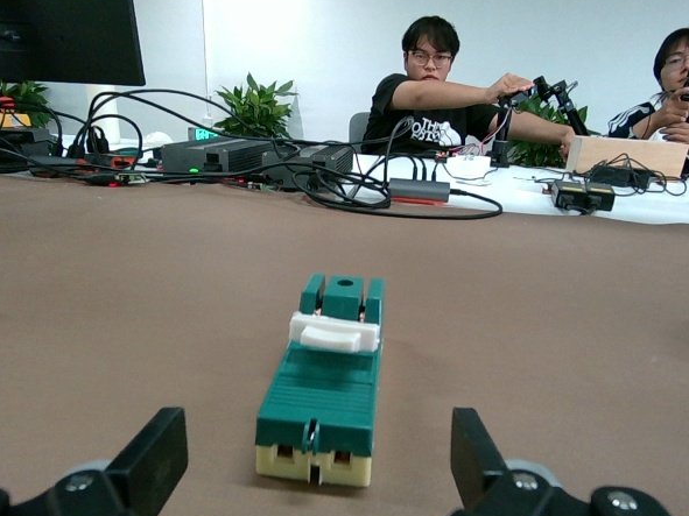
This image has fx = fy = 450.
measured depth of the switch at x=325, y=386 - 7.1 in
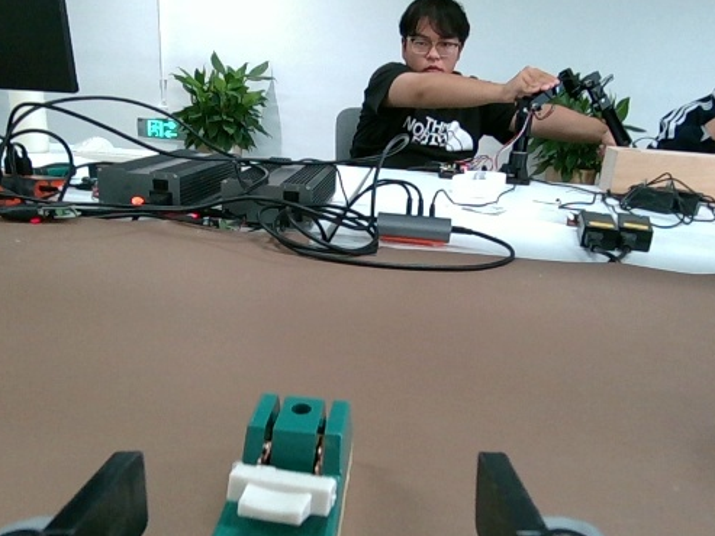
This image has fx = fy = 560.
measured depth of pixel x=315, y=409 - 9.7 in
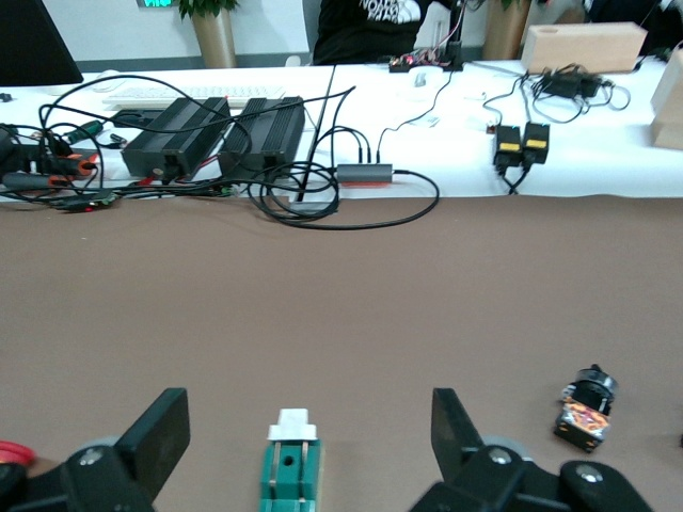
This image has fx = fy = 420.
measured depth of the switch at x=291, y=474 - 12.4 in
